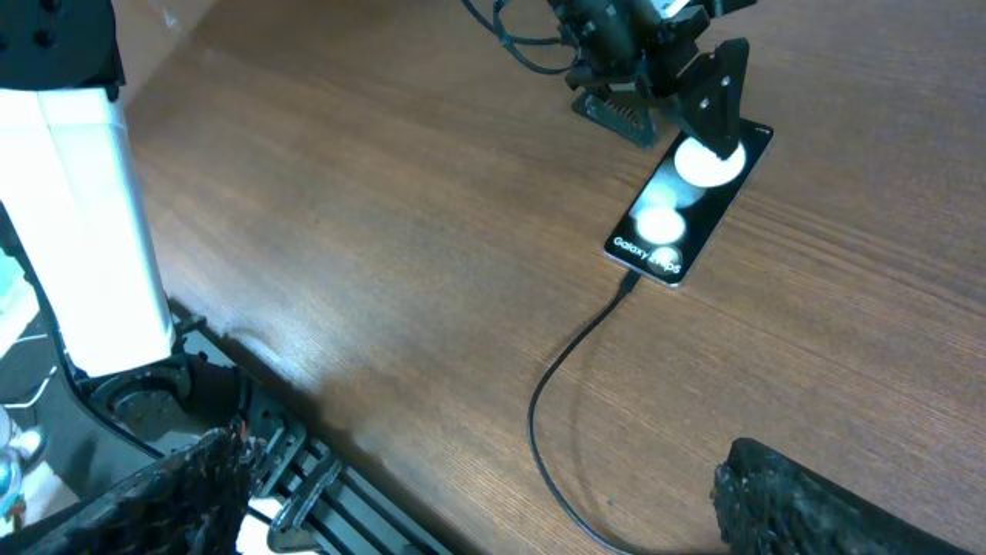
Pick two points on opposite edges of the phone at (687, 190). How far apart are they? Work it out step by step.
Physical size: about 7.0 cm
Opposite edges: (655, 170), (724, 214)
Apparent size = sqrt((724 - 655)^2 + (214 - 170)^2) = 82 px
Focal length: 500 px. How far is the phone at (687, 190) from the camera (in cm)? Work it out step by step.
Distance = focal length * physical size / apparent size = 500 * 7.0 / 82 = 42.7 cm
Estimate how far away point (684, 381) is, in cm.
36.9
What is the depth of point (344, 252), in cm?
52.2
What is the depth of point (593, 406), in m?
0.383
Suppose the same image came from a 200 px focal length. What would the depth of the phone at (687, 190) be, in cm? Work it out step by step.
Distance = focal length * physical size / apparent size = 200 * 7.0 / 82 = 17.1 cm
